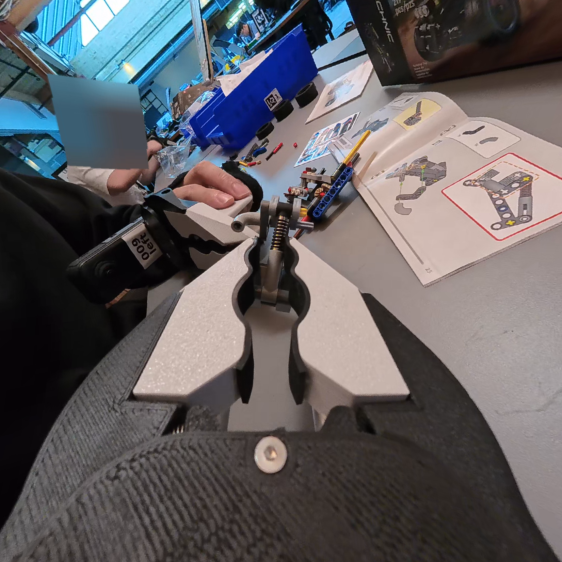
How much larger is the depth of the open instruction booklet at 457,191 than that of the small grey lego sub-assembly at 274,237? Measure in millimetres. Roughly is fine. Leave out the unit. 48
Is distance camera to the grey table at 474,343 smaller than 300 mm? yes
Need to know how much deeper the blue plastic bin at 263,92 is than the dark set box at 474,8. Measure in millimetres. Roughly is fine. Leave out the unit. 382
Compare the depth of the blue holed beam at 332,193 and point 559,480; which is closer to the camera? point 559,480
